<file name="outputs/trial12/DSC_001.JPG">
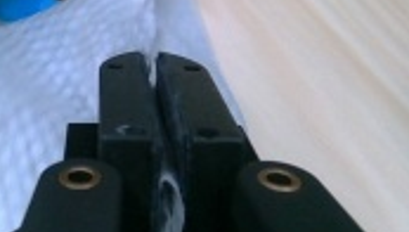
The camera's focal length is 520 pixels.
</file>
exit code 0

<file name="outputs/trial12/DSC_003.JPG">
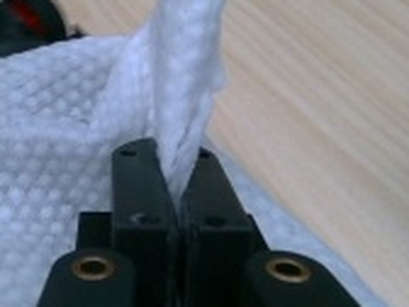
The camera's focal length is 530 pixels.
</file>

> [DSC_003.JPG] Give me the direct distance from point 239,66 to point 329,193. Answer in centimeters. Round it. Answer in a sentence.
The actual distance between point 239,66 and point 329,193 is close to 5 cm.
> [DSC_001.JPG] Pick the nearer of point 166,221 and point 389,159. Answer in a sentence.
Between point 166,221 and point 389,159, the lens is nearest to point 166,221.
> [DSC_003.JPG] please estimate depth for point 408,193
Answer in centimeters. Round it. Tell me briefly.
The range from the camera to point 408,193 is 17 cm.
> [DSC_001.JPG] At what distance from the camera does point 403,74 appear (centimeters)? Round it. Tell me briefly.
The depth at point 403,74 is 19 cm.
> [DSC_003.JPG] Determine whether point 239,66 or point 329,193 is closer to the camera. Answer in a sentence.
Of the two, point 239,66 and point 329,193, the one nearest the camera is point 329,193.
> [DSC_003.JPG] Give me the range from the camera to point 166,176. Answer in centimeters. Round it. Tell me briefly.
Point 166,176 has a depth from the camera of 10 cm.
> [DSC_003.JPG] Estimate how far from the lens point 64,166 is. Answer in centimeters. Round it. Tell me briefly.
Point 64,166 has a depth from the camera of 11 cm.
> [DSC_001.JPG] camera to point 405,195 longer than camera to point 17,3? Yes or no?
Yes.
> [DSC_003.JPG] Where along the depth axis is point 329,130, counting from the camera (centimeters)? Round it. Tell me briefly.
The camera sees point 329,130 at a depth of 18 cm.
